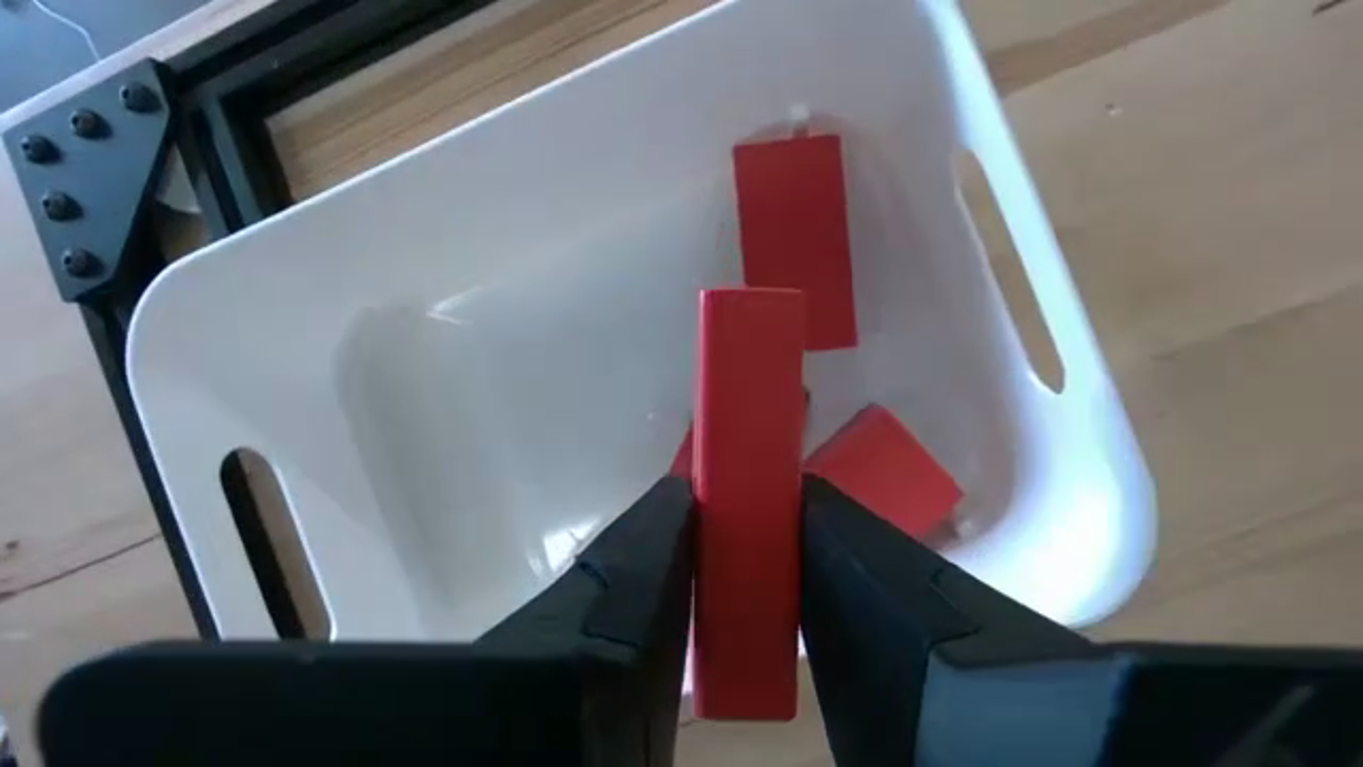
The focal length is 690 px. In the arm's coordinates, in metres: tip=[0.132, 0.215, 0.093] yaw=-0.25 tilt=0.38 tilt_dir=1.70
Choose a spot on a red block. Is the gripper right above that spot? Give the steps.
Red block: pixel (750, 395)
Going straight down, the gripper lands at: (749, 510)
Error right in the picture ≈ 0.001 m
Error up in the picture ≈ 0.018 m
Picture right, in the arm's axes = (cos(yaw), sin(yaw)) = (cos(-0.25), sin(-0.25)) = (0.969, -0.247)
Picture up, in the arm's axes = (-sin(yaw), cos(yaw)) = (0.247, 0.969)
Move = error right × picture right + error up × picture up = 0.001 × (0.969, -0.247) + 0.018 × (0.247, 0.969) = (0.005, 0.017) m
Target = tip + move = (0.132, 0.215) + (0.005, 0.017) = (0.137, 0.232) m
Distance to move = √(0.005² + 0.017²) = 0.018 m
Lined up (within 0.02 m)? 0.018 < 0.02, so yes
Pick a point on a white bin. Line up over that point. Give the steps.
White bin: pixel (429, 339)
Going straight down, the gripper lands at: (749, 510)
Error right in the picture ≈ -0.112 m
Error up in the picture ≈ 0.036 m
Picture right, in the arm's axes = (cos(yaw), sin(yaw)) = (cos(-0.25), sin(-0.25)) = (0.969, -0.247)
Picture up, in the arm's axes = (-sin(yaw), cos(yaw)) = (0.247, 0.969)
Move = error right × picture right + error up × picture up = -0.112 × (0.969, -0.247) + 0.036 × (0.247, 0.969) = (-0.100, 0.063) m
Target = tip + move = (0.132, 0.215) + (-0.100, 0.063) = (0.032, 0.278) m
Distance to move = √((-0.100)² + 0.063²) = 0.118 m
Lined up before the move (within 0.02 m)? 0.118 ≥ 0.02, so no
